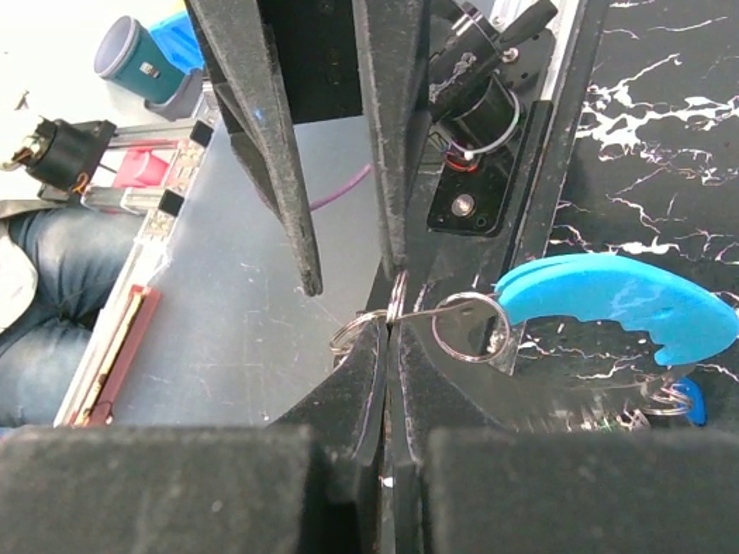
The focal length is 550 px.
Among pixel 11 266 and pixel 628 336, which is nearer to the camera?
pixel 628 336

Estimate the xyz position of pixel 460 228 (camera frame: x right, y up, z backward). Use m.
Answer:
(0.076, 0.040, -0.456)

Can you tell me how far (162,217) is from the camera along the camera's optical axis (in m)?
0.769

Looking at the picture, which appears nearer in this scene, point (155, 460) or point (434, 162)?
point (155, 460)

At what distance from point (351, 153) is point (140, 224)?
0.420m

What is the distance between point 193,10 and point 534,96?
1.222ft

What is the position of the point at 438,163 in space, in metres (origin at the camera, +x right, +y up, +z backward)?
(0.063, 0.104, -0.500)

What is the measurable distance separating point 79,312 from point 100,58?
1.433 meters

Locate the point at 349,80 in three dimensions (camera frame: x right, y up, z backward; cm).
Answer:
(-0.7, 6.9, -19.3)

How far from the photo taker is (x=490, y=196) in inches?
17.65

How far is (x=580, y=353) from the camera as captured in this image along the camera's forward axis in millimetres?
364

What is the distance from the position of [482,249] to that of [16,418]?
31.74 inches

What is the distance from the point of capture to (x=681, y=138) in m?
0.370

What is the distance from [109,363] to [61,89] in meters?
1.892

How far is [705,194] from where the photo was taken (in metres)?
0.348

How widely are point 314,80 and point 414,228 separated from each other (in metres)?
0.309

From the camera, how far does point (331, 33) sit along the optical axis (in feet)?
0.575

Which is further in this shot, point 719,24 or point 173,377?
point 173,377

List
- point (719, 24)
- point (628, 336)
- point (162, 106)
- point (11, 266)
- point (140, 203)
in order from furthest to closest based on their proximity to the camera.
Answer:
point (162, 106) > point (11, 266) > point (140, 203) > point (719, 24) > point (628, 336)

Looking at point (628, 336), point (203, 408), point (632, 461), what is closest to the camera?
point (632, 461)

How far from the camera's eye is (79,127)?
946 millimetres

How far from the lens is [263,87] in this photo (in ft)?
0.476

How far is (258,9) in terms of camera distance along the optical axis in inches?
5.58
